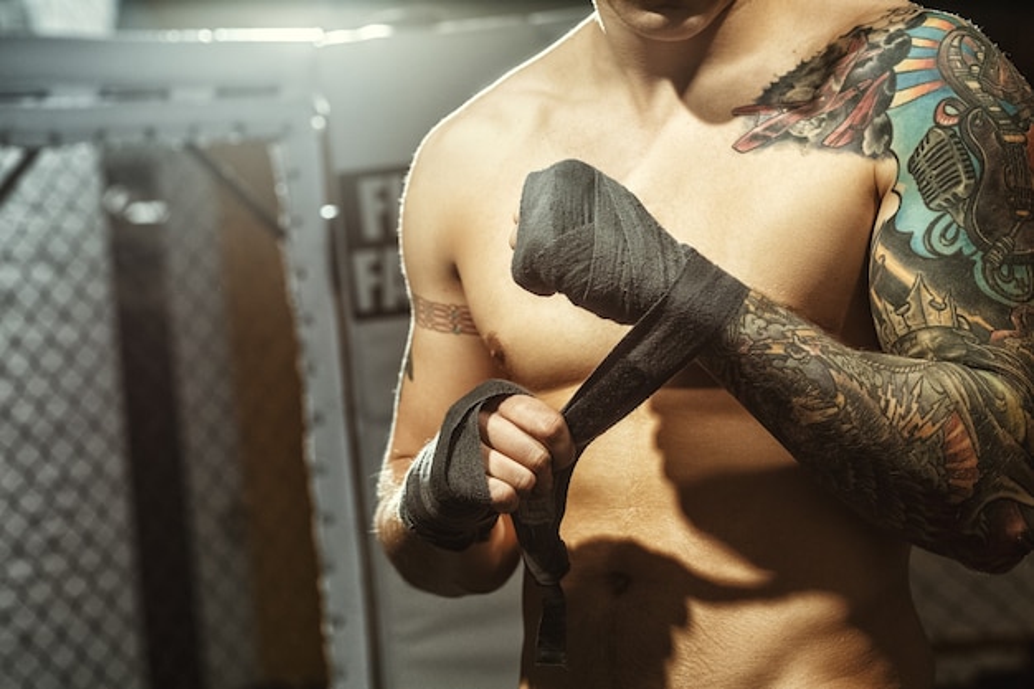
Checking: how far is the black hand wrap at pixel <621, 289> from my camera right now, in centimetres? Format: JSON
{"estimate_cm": 135}
